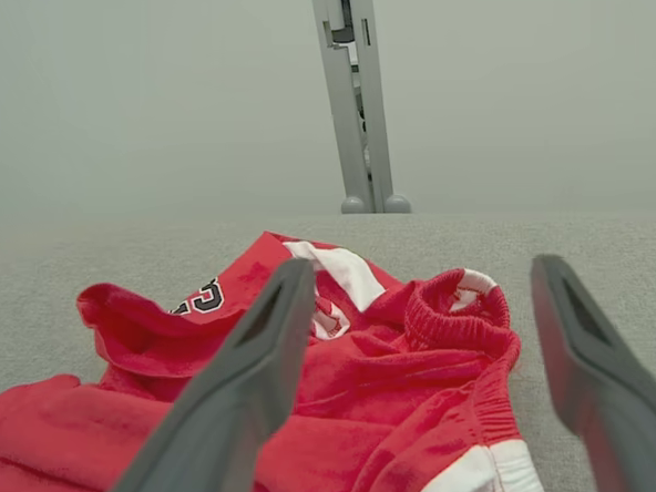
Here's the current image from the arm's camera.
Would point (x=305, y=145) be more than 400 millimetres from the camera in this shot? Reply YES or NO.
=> YES
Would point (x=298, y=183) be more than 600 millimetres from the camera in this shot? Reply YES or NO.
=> YES
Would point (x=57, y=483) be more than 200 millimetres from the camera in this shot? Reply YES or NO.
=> YES
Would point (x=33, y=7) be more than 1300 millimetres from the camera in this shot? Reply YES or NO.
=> NO
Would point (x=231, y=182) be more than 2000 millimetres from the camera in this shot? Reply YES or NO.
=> NO
